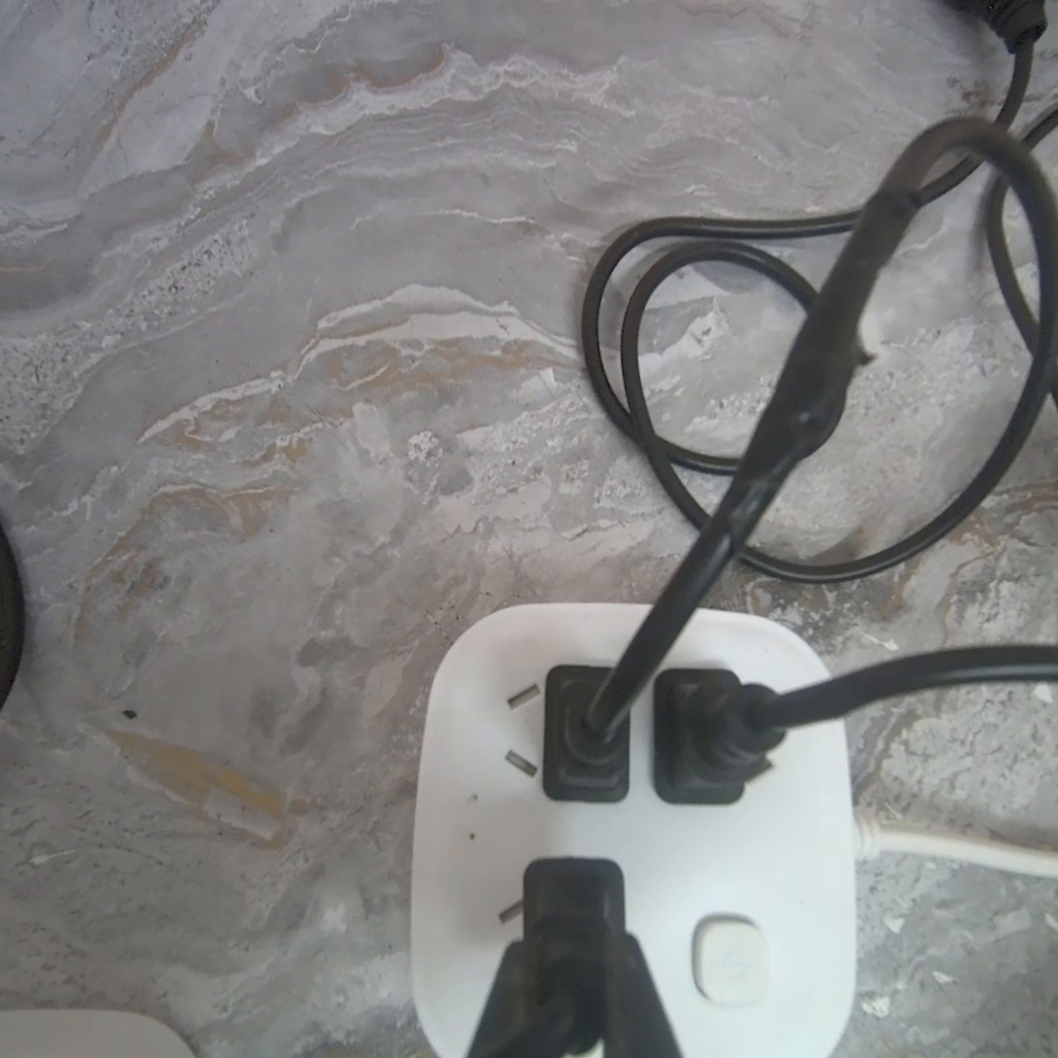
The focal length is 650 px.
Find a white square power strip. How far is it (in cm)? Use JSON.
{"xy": [740, 876], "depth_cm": 13.7}
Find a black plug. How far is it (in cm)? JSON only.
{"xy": [708, 742], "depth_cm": 12.2}
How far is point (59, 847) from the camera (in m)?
0.16
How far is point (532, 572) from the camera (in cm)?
17.8
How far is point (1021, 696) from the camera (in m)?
0.18
